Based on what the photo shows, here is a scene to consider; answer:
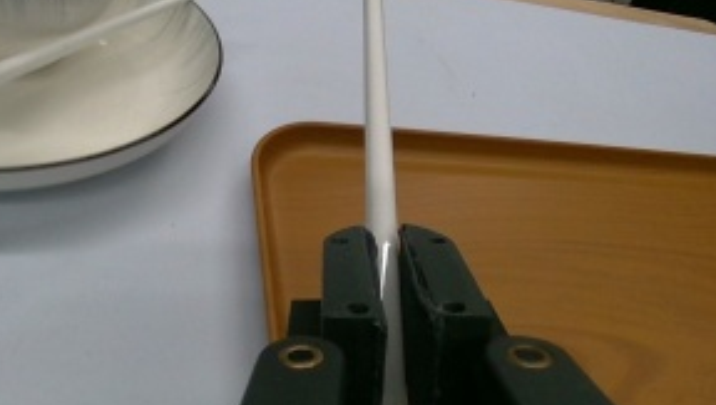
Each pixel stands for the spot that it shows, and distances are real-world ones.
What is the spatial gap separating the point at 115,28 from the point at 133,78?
0.094 feet

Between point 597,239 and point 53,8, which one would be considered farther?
point 597,239

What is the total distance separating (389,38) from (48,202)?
246mm

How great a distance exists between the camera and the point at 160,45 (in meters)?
0.272

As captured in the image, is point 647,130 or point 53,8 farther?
point 647,130

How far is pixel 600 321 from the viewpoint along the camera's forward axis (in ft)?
0.736

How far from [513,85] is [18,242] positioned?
0.300m

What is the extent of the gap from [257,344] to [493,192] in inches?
5.73

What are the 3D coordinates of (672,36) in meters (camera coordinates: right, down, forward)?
(0.287, -0.152, 0.521)

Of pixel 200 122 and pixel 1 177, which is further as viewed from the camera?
pixel 200 122

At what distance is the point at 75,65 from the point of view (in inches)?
9.81

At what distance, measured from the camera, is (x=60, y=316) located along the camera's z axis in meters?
0.167

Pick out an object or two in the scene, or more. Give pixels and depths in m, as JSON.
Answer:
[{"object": "wooden tray", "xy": [597, 252], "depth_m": 0.257}]

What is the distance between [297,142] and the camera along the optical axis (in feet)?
0.827

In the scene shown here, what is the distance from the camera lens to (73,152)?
0.212 meters

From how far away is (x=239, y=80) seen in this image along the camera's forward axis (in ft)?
0.955

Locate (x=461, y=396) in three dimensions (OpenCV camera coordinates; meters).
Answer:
(0.015, 0.028, 0.076)

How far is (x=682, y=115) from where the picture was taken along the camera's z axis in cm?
40.0
